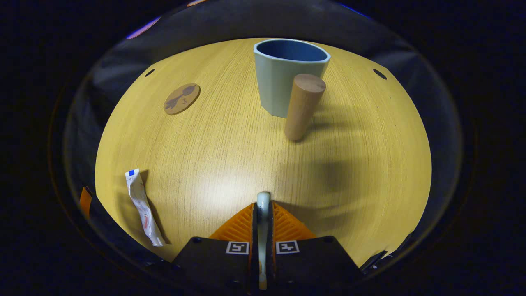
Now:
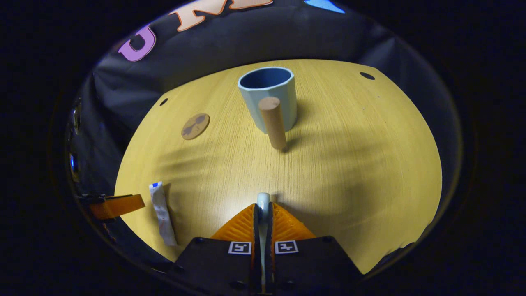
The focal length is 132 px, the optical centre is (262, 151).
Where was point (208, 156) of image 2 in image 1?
[197, 137]
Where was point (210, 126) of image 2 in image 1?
[200, 99]
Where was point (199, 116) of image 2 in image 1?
[187, 87]
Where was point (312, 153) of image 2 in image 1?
[327, 148]
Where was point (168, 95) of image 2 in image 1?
[155, 66]
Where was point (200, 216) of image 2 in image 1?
[188, 213]
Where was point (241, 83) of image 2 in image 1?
[259, 49]
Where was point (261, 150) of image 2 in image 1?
[266, 135]
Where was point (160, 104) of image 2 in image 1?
[145, 75]
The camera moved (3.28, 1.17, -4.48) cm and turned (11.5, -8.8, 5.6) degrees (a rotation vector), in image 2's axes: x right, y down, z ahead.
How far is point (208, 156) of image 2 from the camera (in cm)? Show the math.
Match in image 1: (197, 137)
Lens distortion: too large to triangulate
Estimated depth ≈ 23.4 cm
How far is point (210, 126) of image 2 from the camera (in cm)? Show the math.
Match in image 1: (200, 99)
Lens distortion: too large to triangulate
Estimated depth ≈ 27.7 cm
